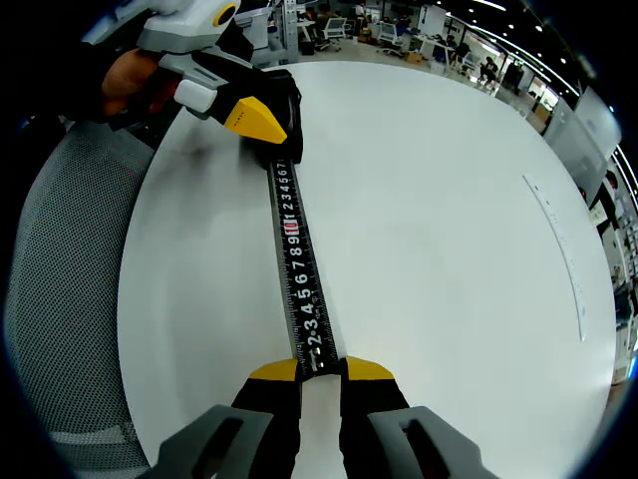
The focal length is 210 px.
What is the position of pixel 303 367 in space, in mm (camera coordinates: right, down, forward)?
(-9, 61, 102)

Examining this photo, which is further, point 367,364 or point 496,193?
point 496,193

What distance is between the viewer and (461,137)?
22.9 cm

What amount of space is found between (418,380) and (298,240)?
132mm

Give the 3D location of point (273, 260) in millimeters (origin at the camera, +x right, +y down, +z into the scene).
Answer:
(-35, 5, 155)

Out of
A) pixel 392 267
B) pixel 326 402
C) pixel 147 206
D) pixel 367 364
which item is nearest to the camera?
pixel 367 364

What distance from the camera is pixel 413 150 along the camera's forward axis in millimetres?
206

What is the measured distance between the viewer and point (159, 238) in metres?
0.16

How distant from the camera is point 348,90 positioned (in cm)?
26.0

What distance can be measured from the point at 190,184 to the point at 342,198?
160mm

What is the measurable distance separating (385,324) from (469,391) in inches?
4.03

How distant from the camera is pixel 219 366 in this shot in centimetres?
12.4

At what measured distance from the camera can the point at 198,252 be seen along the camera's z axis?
157 mm

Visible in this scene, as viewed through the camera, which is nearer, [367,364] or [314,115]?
[367,364]

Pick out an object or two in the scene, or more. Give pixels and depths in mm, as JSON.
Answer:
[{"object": "blade", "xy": [297, 259], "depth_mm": 131}]

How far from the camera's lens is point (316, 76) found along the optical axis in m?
0.28

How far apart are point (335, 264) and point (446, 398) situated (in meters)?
0.14

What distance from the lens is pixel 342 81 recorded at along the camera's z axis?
27.6 centimetres
